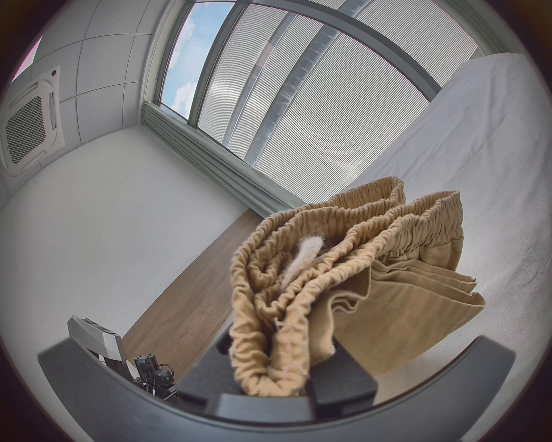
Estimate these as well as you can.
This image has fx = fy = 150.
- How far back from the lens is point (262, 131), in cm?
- 113.1 centimetres
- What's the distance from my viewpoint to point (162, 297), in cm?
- 67.7 centimetres
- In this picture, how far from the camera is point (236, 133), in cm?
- 122.8 centimetres
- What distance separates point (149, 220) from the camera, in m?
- 0.913 metres
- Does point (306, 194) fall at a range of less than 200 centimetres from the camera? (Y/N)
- Y
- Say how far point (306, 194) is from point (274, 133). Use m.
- 0.582 metres
